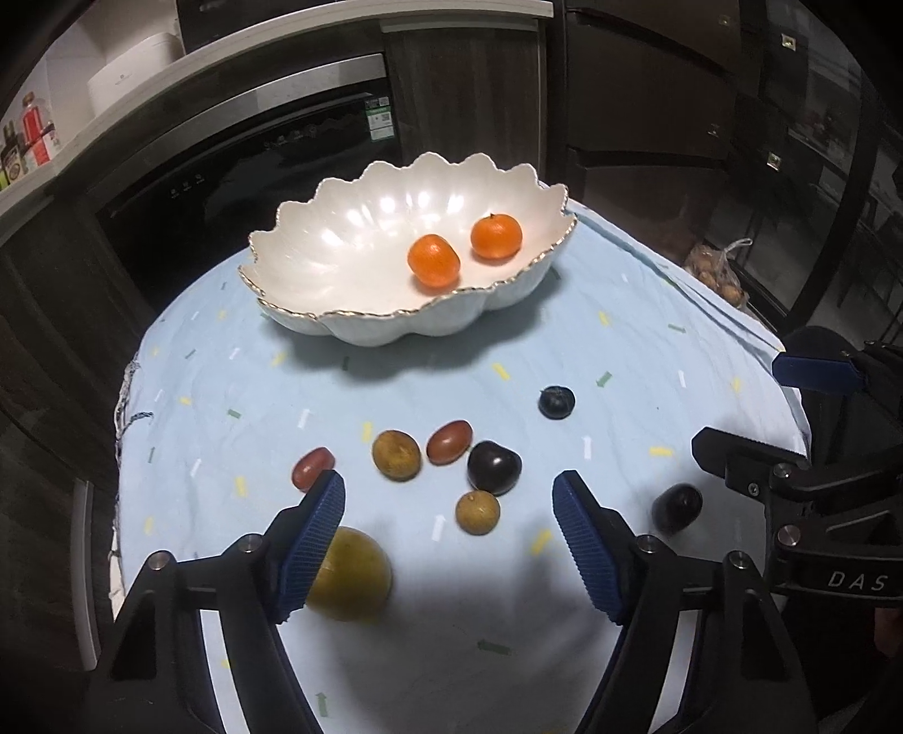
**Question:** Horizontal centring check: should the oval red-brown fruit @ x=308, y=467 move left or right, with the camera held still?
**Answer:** Right

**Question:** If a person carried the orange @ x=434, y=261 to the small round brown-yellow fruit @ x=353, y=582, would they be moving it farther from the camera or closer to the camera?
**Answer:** Closer

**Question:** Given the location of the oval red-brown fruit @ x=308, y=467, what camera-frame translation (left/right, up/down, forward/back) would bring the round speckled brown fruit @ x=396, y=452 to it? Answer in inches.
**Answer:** 2.1 inches left / 0.5 inches down / 0.3 inches forward

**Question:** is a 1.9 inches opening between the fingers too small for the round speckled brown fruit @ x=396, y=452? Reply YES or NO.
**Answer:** NO

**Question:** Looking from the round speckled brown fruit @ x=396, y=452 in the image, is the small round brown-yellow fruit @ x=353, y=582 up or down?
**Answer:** Down

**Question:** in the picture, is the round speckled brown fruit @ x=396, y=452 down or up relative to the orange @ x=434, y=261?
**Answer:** Down

